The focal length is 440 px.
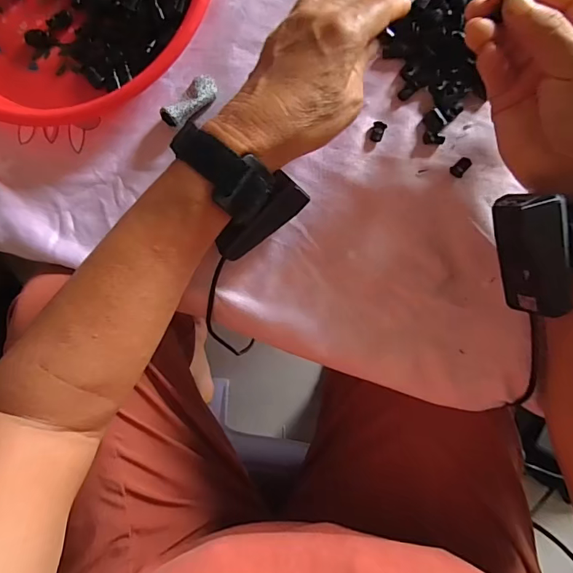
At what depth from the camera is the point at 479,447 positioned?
346 mm

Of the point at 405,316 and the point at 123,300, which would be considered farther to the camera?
the point at 405,316

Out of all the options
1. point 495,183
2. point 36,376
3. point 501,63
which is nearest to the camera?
point 36,376

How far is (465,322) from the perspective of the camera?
322 millimetres

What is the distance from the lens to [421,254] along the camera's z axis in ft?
1.06

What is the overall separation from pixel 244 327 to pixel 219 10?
0.25 meters

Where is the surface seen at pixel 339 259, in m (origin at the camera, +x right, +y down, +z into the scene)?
(0.037, -0.022, 0.324)

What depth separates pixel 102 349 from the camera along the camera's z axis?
245mm

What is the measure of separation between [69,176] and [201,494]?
11.36 inches

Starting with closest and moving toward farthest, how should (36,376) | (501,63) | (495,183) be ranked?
1. (36,376)
2. (501,63)
3. (495,183)

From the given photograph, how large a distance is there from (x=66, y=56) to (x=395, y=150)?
27.2 centimetres

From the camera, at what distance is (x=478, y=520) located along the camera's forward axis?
34.9 cm

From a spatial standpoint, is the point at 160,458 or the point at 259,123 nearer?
the point at 259,123

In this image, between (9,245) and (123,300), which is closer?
(123,300)

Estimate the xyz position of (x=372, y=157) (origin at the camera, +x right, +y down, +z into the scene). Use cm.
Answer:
(6.1, -9.7, 32.0)

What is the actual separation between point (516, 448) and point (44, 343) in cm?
35.4

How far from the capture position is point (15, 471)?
0.22 meters

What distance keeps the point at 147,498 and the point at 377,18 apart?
37.9 cm

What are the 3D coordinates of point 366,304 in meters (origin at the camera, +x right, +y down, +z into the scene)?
(0.055, 0.010, 0.325)

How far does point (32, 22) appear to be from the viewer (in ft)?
1.05

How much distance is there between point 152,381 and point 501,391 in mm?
255

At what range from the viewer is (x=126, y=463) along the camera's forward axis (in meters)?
0.34

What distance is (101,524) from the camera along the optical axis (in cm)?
33.0
